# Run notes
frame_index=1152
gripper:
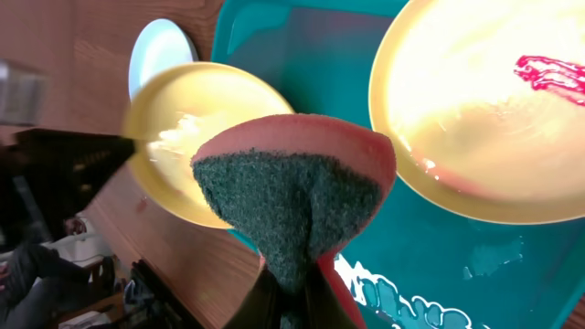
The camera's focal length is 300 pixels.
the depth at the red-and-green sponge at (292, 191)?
7.4 cm
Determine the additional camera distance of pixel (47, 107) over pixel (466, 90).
48.5 cm
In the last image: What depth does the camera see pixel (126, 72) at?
55.5 cm
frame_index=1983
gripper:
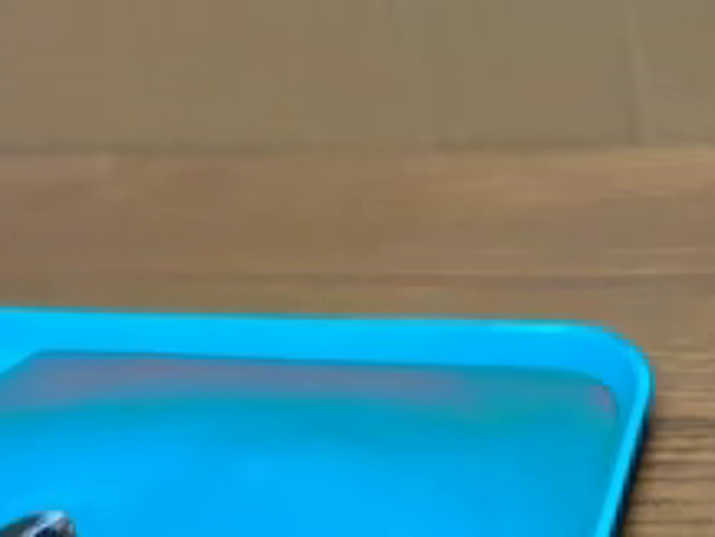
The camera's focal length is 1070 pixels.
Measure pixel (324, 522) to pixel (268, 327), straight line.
13.3 cm
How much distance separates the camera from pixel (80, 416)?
50.2 cm
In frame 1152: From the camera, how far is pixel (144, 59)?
49.9 cm
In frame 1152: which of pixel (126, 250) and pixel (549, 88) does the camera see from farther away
pixel (126, 250)
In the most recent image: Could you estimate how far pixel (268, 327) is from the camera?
51.3 cm
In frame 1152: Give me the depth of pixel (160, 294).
52.9 cm
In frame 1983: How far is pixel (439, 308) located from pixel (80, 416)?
16.2 cm
